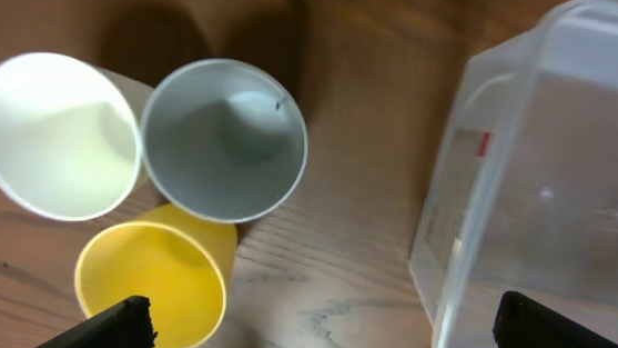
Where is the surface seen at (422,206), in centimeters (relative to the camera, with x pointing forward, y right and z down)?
(26.2, 8.3, 2.4)

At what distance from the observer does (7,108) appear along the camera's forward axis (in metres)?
0.174

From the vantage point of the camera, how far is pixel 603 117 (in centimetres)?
24.8

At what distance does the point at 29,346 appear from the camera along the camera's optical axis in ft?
0.934

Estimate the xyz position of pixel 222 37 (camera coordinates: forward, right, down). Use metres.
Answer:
(0.237, -0.056, -0.089)

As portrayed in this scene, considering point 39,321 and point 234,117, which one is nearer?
point 234,117

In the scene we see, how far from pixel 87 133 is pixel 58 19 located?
7.7 cm

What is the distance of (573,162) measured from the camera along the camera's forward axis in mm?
255

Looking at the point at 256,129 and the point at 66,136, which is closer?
the point at 66,136

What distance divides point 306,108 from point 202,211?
10.7 cm

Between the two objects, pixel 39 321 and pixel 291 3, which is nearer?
pixel 291 3

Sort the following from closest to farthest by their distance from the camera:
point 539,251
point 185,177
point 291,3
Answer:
1. point 185,177
2. point 291,3
3. point 539,251

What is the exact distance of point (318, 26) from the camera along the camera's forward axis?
236mm

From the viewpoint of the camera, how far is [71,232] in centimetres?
26.5

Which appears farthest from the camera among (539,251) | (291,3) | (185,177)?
(539,251)

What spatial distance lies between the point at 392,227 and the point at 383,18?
0.144 metres

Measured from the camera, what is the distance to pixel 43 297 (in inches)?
10.85

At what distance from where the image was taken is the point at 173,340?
0.195 metres

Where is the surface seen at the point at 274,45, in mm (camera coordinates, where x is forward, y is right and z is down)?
(239, -22, -84)

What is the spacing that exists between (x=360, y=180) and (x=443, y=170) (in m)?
0.060

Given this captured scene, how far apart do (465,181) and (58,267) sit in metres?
0.298

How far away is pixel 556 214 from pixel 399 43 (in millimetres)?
172

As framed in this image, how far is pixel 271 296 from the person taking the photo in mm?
276
